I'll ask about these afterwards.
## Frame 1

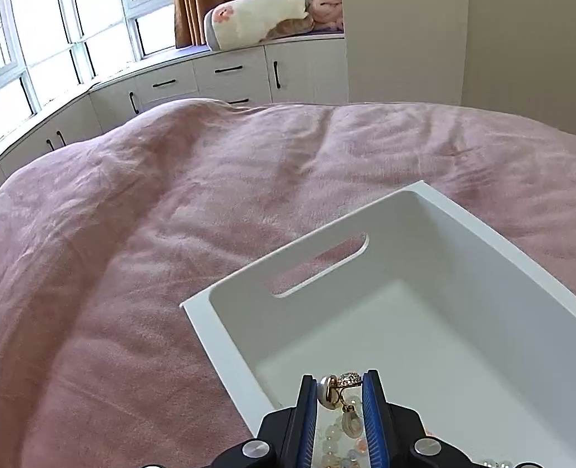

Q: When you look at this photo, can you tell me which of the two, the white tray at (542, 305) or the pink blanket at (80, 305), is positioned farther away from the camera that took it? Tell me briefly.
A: The pink blanket is further away.
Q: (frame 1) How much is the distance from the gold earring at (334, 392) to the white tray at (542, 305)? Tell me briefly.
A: 138 millimeters or so.
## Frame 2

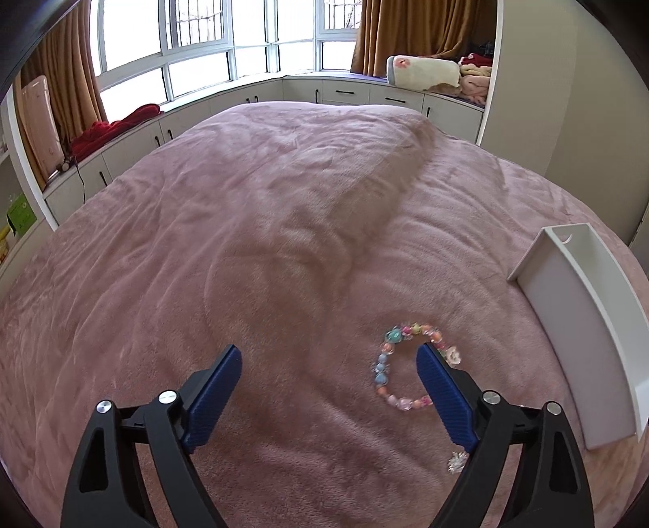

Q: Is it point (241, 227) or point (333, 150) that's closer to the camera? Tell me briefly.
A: Point (241, 227) is closest.
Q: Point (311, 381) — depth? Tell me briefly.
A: Depth: 186 millimeters.
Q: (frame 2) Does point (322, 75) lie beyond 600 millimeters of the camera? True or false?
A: True.
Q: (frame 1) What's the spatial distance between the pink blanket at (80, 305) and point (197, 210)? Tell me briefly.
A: 167 millimeters
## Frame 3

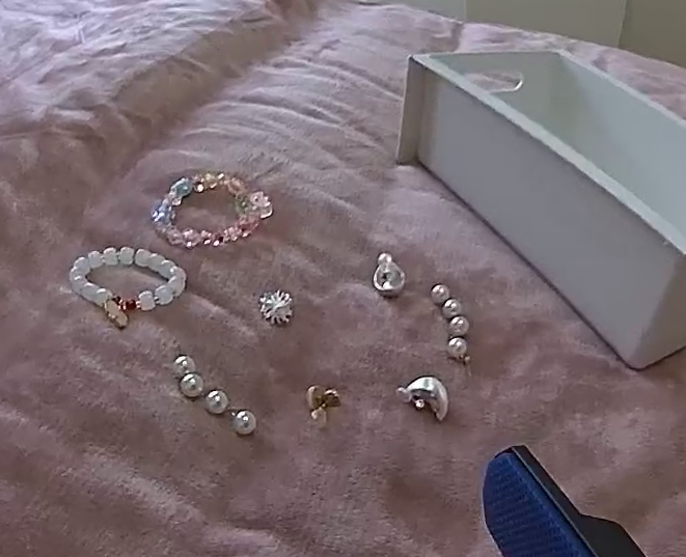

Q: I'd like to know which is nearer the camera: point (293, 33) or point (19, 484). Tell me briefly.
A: Should be point (19, 484).
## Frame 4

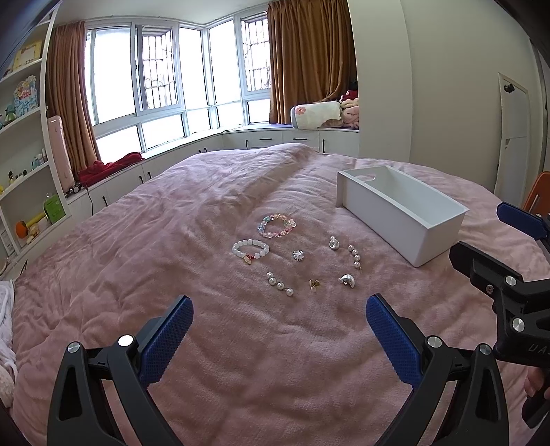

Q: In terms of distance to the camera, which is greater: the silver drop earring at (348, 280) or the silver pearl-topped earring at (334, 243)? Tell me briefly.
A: That's the silver pearl-topped earring.
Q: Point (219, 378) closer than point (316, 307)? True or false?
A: True.
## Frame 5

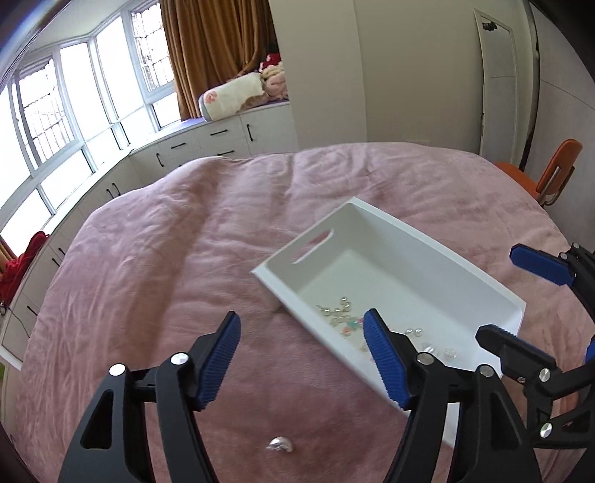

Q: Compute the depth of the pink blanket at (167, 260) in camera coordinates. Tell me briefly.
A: It's roughly 384 millimeters from the lens.
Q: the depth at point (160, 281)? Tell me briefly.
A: About 352 millimeters.
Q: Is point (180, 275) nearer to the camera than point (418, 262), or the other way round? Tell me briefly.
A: Point (418, 262), I think.
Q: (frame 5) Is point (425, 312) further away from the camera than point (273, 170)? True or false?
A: False.
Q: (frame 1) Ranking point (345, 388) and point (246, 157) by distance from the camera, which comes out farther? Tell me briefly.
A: Point (246, 157) is the farther one.
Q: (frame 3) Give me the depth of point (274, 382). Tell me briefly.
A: 334 millimeters, roughly.
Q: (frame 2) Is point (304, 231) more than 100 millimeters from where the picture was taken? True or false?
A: True.
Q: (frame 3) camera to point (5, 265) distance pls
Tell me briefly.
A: The depth is 351 millimeters.
